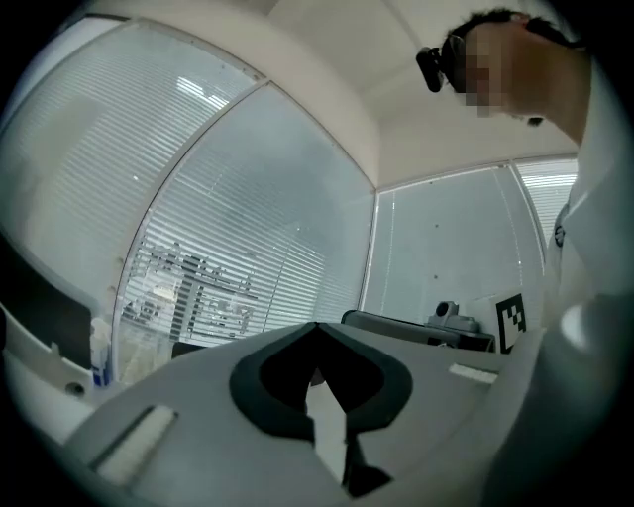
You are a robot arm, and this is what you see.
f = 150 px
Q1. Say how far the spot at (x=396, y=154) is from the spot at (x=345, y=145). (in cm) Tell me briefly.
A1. Looks like 65.5 centimeters.

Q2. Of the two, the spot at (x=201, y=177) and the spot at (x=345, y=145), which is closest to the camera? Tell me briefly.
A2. The spot at (x=201, y=177).

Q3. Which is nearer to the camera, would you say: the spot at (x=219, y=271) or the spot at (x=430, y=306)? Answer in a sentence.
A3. The spot at (x=219, y=271) is nearer.

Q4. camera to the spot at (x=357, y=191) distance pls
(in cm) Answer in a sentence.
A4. The camera is 104.5 centimeters from the spot at (x=357, y=191).

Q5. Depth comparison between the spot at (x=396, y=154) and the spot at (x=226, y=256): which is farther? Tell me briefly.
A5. Probably the spot at (x=396, y=154).

